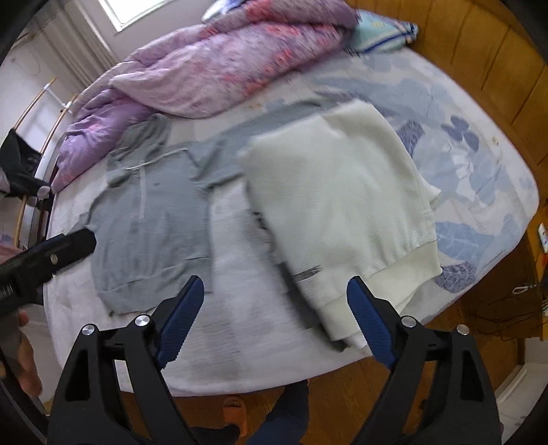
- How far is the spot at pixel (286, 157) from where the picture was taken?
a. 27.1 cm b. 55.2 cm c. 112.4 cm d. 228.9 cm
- a
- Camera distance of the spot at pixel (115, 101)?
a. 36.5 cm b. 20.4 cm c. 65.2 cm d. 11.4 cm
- c
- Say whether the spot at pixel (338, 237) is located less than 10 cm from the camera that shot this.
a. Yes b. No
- b
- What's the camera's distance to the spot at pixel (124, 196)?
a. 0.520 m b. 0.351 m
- a
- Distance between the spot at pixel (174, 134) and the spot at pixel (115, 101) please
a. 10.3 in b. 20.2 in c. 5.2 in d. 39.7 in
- b
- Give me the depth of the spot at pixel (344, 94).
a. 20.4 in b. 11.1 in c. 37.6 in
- a
